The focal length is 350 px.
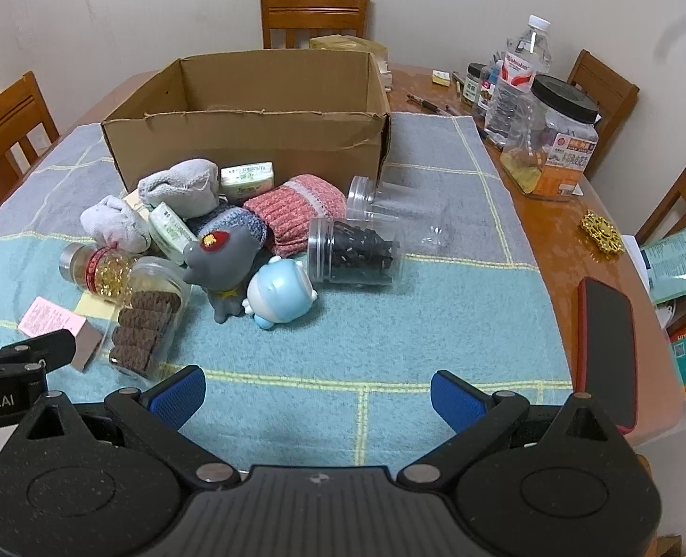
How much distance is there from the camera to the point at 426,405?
0.769 feet

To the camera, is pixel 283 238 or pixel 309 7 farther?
pixel 309 7

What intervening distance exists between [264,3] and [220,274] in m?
1.218

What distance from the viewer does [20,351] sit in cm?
9.4

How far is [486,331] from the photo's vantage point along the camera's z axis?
276 mm

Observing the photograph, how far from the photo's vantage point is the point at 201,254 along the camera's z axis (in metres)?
0.223

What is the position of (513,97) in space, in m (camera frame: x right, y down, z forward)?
(0.253, -0.266, 0.423)

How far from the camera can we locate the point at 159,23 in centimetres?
97.8

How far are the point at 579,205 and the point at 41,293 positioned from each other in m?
0.680

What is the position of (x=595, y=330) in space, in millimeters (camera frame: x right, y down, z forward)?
(242, 46, 269)

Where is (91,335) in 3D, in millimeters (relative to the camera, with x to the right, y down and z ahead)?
(-205, 45, 231)

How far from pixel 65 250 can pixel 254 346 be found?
0.206 meters

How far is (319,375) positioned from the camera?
0.245 meters

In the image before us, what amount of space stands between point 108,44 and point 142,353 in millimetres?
1578

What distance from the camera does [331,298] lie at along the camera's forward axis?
0.288 metres

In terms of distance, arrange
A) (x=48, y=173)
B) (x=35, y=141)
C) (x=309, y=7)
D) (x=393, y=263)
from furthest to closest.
1. (x=35, y=141)
2. (x=309, y=7)
3. (x=48, y=173)
4. (x=393, y=263)

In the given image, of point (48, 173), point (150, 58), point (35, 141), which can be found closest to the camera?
point (48, 173)

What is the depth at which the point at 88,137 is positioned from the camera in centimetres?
46.4

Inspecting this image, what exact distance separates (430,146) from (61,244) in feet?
1.598

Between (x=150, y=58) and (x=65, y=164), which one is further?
(x=150, y=58)

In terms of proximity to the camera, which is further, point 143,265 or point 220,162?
point 220,162

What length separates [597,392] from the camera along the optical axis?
9.04 inches

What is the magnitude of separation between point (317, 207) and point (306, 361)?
0.448 feet
